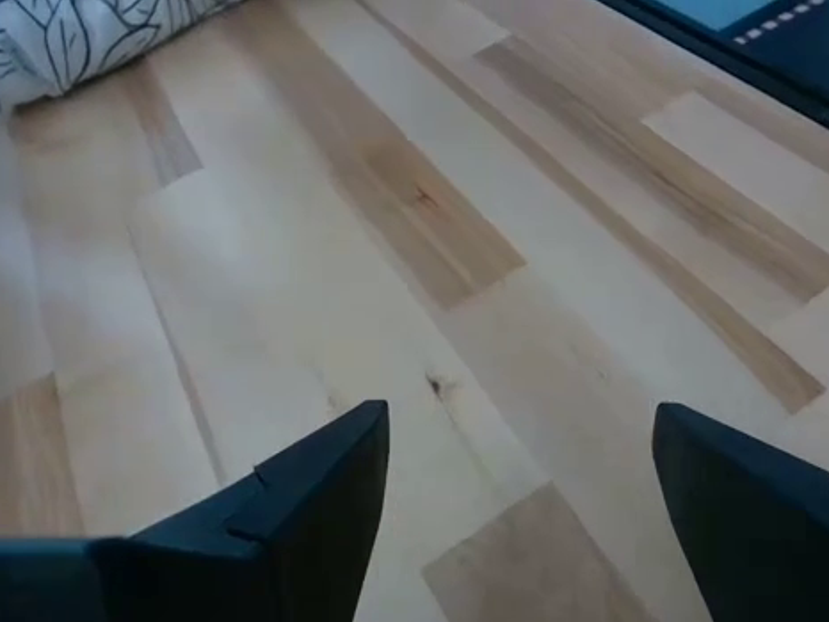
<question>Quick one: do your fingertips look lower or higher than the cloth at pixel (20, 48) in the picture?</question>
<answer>In the picture, the fingertips appear lower than the cloth at pixel (20, 48).</answer>
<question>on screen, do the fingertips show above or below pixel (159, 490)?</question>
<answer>In the camera image, the fingertips are above pixel (159, 490).</answer>
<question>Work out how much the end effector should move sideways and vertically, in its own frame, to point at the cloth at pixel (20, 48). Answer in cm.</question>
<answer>To line the gripper up with the cloth at pixel (20, 48) in its own frame, it should move 26.4 centimeters to the left and 9.2 centimeters up.</answer>
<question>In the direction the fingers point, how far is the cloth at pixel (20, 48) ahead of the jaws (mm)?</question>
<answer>The cloth at pixel (20, 48) is 257 millimeters ahead.</answer>
